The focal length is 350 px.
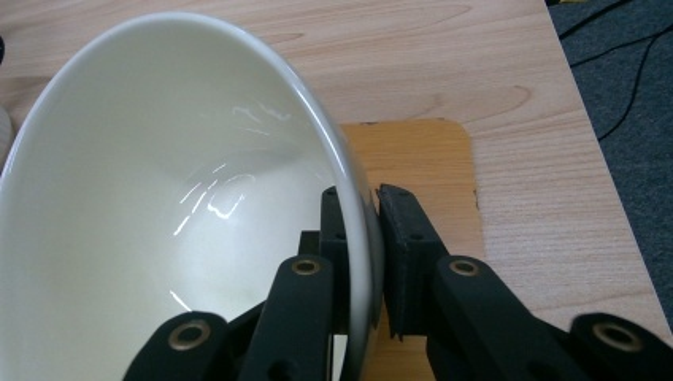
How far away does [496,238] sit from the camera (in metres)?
0.141

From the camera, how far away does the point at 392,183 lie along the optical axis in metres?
0.156

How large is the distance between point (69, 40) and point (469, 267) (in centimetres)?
30.6

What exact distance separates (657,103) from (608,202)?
90.6 centimetres

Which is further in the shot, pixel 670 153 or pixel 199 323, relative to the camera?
pixel 670 153

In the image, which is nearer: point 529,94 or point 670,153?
point 529,94

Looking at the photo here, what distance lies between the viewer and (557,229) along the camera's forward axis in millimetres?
138

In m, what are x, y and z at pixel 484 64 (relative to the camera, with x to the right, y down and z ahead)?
(0.077, -0.065, 0.176)

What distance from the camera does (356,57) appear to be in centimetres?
19.2

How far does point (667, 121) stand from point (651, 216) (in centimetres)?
23.6

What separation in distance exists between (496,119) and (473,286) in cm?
12.1

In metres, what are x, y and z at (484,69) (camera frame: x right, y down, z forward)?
(0.077, -0.062, 0.175)

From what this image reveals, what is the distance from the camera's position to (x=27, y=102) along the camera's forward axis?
0.226 metres

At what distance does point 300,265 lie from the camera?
72mm

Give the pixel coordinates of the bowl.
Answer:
(181, 208)

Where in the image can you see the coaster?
[421,164]

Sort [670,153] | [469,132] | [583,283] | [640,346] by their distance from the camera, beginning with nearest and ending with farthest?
[640,346] → [583,283] → [469,132] → [670,153]

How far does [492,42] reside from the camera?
0.181 metres

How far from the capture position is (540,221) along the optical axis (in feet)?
0.460
